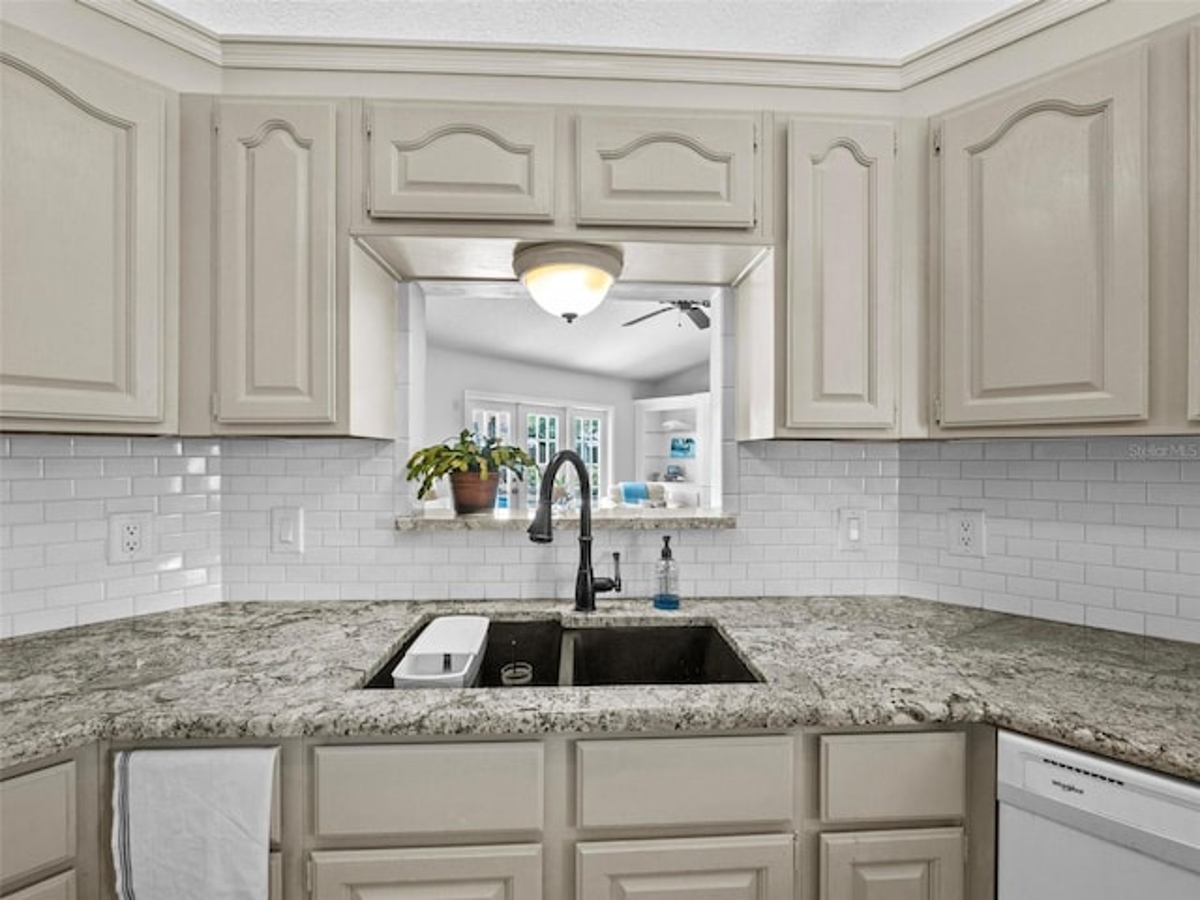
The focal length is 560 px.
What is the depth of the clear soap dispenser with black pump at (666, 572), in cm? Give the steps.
Edges: (666, 534), (666, 610)
Physical size ≈ 21.4 cm
Size in the image = 610 - 534 = 76 px
Distance from the camera = focal length · physical size / size in the image = 560 · 21.4 / 76 = 157.7 cm
